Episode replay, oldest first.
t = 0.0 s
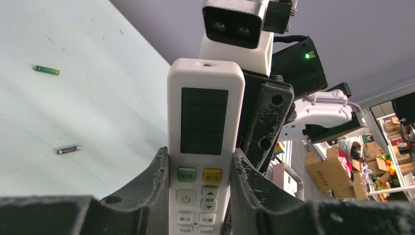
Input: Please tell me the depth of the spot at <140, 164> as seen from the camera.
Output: 582 millimetres
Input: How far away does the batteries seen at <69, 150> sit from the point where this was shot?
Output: 473 millimetres
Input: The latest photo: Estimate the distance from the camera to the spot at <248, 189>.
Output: 86 millimetres
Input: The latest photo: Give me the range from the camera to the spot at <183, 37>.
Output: 778 millimetres
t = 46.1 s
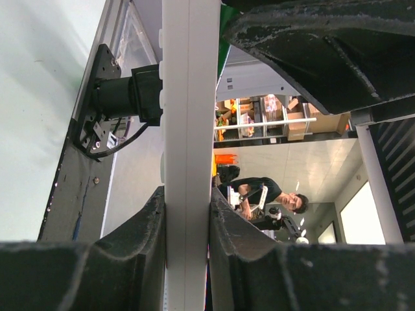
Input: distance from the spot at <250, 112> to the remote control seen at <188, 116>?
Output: 4416 millimetres
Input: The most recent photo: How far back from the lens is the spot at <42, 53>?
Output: 332 millimetres
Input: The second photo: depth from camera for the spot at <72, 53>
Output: 393 millimetres
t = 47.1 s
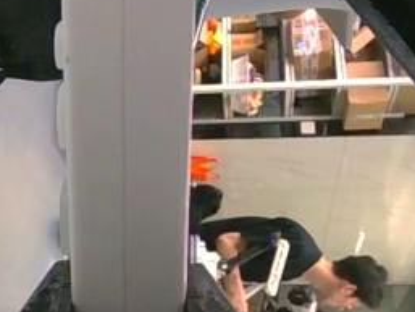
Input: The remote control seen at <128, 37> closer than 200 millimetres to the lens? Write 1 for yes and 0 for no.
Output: 1
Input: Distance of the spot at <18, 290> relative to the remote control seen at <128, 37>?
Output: 630 millimetres
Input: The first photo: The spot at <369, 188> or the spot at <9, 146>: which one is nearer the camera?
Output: The spot at <9, 146>
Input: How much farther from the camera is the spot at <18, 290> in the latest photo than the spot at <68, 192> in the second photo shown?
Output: 324 millimetres
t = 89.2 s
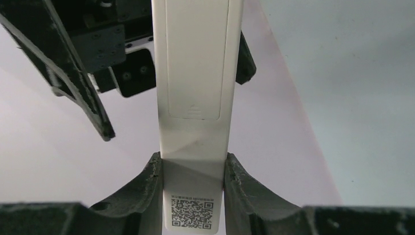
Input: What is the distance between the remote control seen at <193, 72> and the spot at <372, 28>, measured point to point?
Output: 368 millimetres
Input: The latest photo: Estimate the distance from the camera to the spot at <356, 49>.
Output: 411 millimetres
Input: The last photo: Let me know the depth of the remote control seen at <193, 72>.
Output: 109 millimetres
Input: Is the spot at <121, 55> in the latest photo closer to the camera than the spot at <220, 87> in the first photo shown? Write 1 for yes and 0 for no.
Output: 0
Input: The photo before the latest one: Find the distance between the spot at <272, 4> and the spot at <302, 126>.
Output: 4105 millimetres
